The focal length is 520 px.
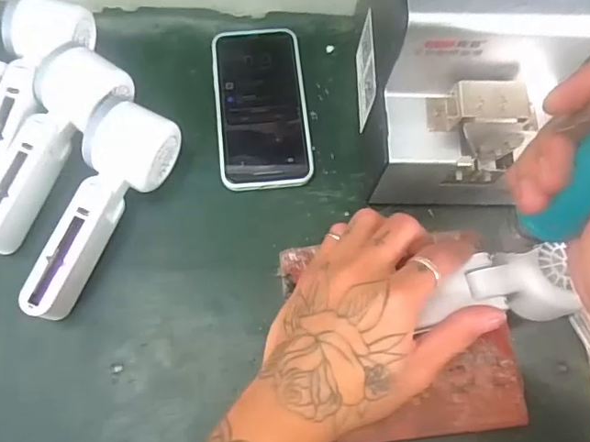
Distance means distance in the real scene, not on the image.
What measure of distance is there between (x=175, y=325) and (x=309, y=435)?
0.14 metres

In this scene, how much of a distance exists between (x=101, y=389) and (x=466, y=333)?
0.815 feet

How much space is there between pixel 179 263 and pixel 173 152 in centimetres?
8.7

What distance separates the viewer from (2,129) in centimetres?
38.0

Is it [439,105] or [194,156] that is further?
[194,156]

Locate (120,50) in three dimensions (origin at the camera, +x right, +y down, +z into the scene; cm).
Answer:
(-15.0, -14.6, 44.3)

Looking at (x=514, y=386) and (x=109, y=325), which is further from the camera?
(x=109, y=325)

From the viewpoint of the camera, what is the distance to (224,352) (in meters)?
0.38

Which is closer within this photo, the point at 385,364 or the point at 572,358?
the point at 385,364

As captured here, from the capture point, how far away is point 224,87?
17.30 inches

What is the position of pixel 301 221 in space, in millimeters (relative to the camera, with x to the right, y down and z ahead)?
(5, 0, 414)

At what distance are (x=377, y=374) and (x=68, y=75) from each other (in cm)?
31.2

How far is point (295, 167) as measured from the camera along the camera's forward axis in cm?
41.9

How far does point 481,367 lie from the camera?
1.133 feet

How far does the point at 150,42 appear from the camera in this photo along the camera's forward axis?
0.45 metres

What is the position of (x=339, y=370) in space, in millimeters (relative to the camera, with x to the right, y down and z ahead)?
(24, 81, 284)

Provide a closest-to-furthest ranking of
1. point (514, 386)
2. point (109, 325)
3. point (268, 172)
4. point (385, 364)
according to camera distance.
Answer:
point (385, 364)
point (514, 386)
point (109, 325)
point (268, 172)

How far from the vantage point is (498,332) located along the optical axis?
35.1 cm

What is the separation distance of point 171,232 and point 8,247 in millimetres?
121

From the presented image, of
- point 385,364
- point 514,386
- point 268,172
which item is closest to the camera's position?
point 385,364

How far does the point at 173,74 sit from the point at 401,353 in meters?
0.30

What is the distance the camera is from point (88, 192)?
36.5 centimetres

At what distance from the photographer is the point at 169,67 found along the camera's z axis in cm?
44.4
